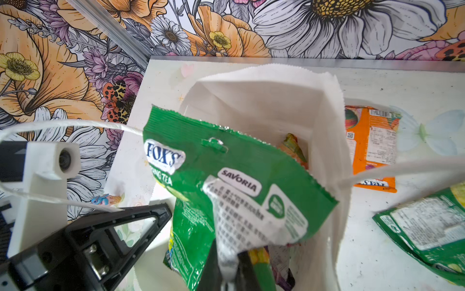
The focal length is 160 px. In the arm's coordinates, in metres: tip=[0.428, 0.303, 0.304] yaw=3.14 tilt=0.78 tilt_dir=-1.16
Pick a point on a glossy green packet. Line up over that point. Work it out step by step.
Glossy green packet: at (210, 164)
Where the gripper would land: (274, 208)
Offset right in the image: about -0.002 m
Offset up in the image: about 0.043 m
Image right, in the arm's axes = (cos(yaw), sin(yaw)) = (cos(3.14), sin(3.14)) = (-1.000, 0.002)
Image up, in the arm's axes = (-sin(yaw), cos(yaw)) = (-0.002, -1.000)
Move = offset right * image right + offset up * image up = -0.002 * (-1.000, 0.002) + 0.043 * (-0.002, -1.000) = (0.002, -0.043) m
New position = tip + move = (0.428, 0.303) + (0.002, -0.043) = (0.430, 0.260) m
Distance to move = sqrt(0.002^2 + (-0.043)^2) = 0.043 m
Lined up before the move (within 0.02 m)? 0.043 >= 0.02, so no
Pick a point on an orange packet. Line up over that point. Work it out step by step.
Orange packet: at (372, 125)
Where the gripper would land: (274, 208)
Offset right in the image: about 0.186 m
Offset up in the image: about 0.141 m
Image right, in the arm's axes = (cos(yaw), sin(yaw)) = (cos(3.14), sin(3.14)) = (-1.000, 0.002)
Image up, in the arm's axes = (-sin(yaw), cos(yaw)) = (-0.002, -1.000)
Move = offset right * image right + offset up * image up = 0.186 * (-1.000, 0.002) + 0.141 * (-0.002, -1.000) = (-0.186, -0.141) m
New position = tip + move = (0.428, 0.303) + (-0.186, -0.141) = (0.242, 0.162) m
Distance to move = sqrt((-0.186)^2 + (-0.141)^2) = 0.233 m
Lined up before the move (within 0.02 m)? 0.233 >= 0.02, so no
